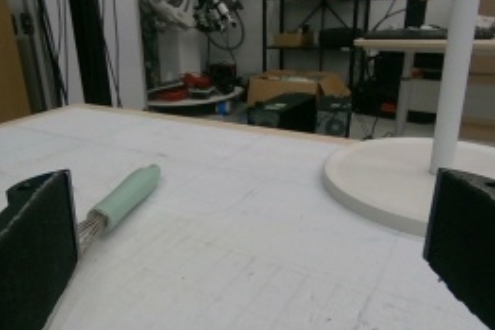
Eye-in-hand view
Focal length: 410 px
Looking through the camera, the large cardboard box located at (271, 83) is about 277 cm away.
